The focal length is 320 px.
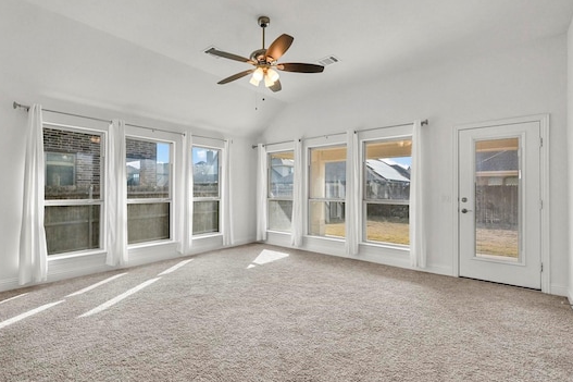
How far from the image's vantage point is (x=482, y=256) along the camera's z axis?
453cm

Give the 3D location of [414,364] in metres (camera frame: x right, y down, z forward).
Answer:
(0.90, 1.23, 2.32)

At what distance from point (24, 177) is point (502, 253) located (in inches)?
245

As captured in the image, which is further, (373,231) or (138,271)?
(373,231)

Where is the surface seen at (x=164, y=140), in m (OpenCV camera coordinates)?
(-2.17, -0.89, 5.49)

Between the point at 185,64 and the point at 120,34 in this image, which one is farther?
the point at 185,64

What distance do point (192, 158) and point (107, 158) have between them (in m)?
1.68

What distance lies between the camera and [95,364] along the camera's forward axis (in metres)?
2.16

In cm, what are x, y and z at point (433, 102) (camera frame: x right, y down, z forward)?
(217, -132, 492)

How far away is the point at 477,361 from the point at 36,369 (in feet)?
10.2

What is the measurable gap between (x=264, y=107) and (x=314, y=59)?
2.08 meters

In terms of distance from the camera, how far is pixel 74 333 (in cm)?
260

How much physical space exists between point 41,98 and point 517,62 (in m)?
6.17

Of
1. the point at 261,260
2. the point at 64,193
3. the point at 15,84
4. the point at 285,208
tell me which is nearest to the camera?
the point at 15,84

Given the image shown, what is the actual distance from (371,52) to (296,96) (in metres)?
2.07

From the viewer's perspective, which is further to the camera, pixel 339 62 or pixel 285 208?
pixel 285 208

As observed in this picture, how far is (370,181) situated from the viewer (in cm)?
571

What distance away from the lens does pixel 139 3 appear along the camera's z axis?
3.08 m

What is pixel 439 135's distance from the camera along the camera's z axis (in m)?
4.85

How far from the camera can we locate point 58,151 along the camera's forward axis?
426cm

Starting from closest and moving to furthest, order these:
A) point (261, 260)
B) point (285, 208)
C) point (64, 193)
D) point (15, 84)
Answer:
point (15, 84)
point (64, 193)
point (261, 260)
point (285, 208)

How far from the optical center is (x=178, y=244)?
18.6 feet

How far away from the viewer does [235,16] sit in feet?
11.1
